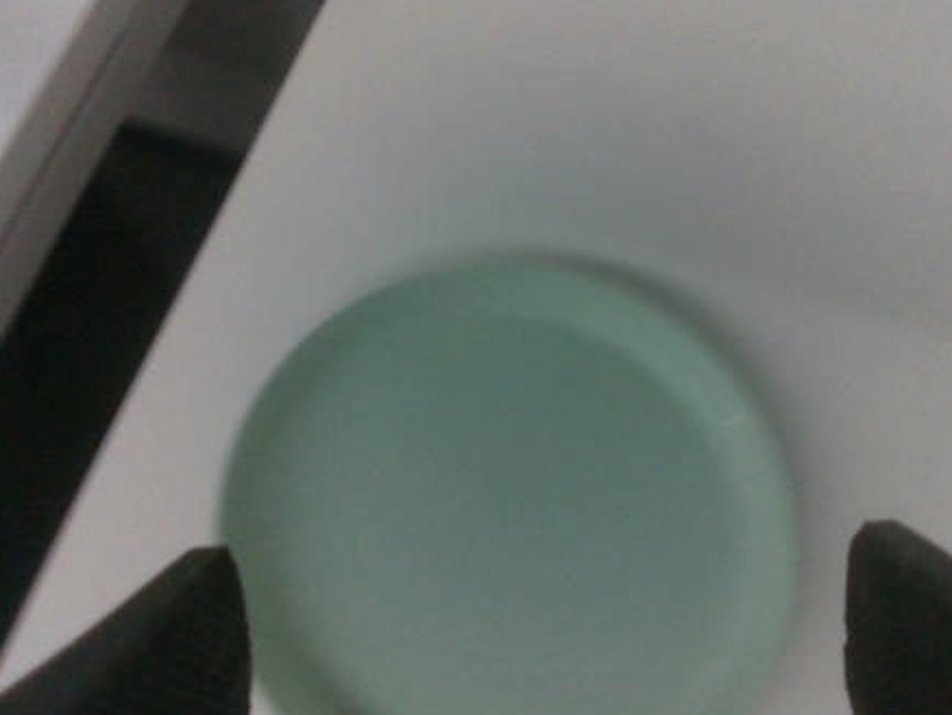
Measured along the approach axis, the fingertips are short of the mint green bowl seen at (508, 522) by 7.5 in.
